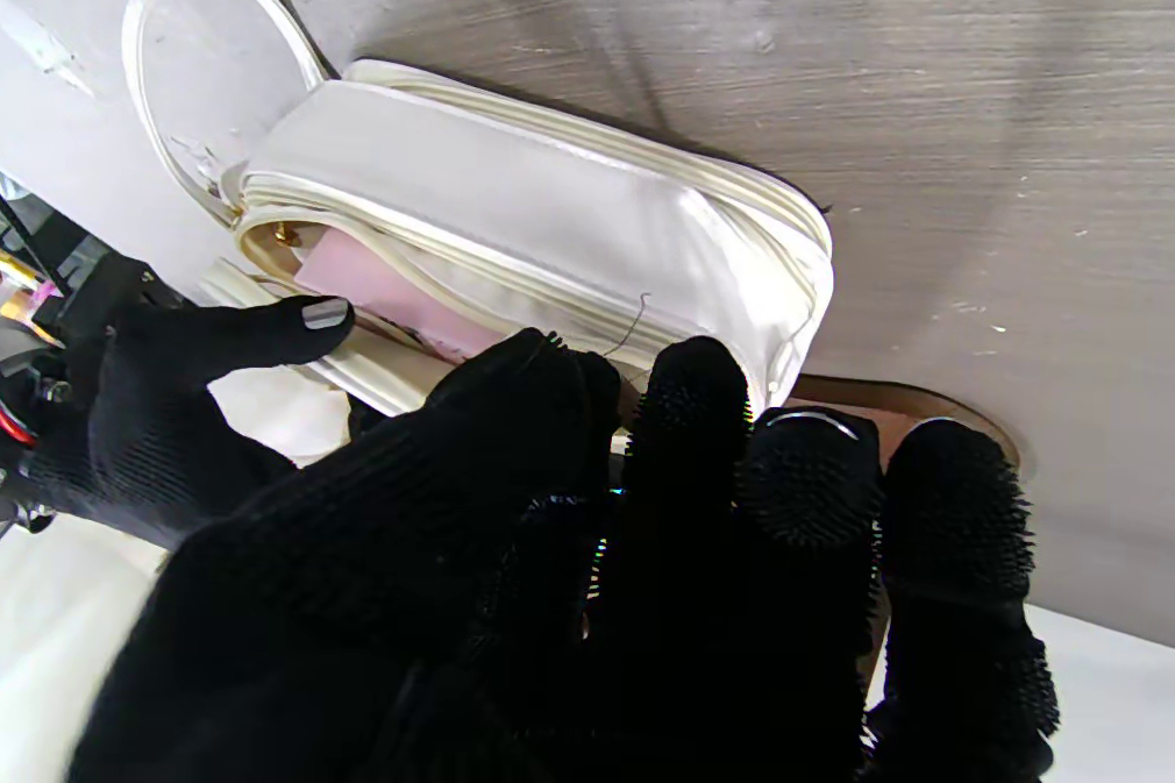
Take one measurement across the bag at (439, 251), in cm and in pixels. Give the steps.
Real size: about 13.0 cm
Edges: (379, 408), (500, 97)
Size in the image = sqrt((500 - 379)^2 + (408 - 97)^2) = 334 px
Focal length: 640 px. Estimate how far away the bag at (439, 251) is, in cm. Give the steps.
Depth = focal length * real size / size in the image = 640 * 13.0 / 334 = 24.9 cm
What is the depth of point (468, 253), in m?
0.235
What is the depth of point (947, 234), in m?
0.219
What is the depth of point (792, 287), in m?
0.238
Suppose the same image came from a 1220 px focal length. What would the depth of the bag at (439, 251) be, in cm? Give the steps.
Depth = focal length * real size / size in the image = 1220 * 13.0 / 334 = 47.5 cm
